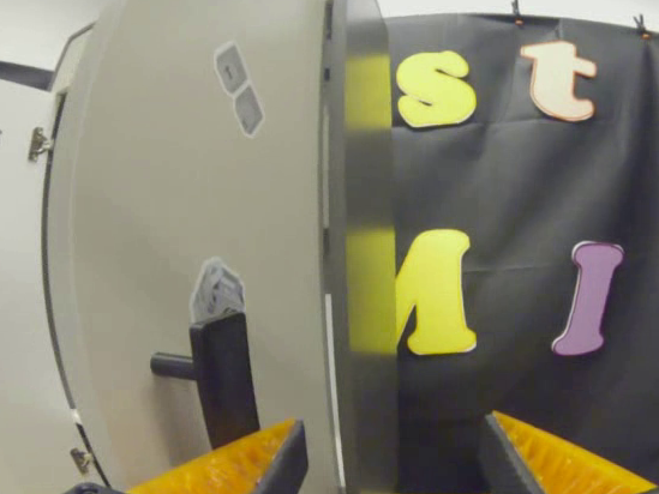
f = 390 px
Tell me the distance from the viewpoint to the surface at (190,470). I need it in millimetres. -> About 97mm from the camera.
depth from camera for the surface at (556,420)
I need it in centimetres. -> About 70.8cm from the camera.
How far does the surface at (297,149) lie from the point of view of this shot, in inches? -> I'd estimate 11.5in.
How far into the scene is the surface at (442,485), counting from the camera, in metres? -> Approximately 0.778m.
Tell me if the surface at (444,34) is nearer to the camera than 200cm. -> Yes.
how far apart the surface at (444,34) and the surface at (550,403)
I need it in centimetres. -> Estimated: 107.7cm.
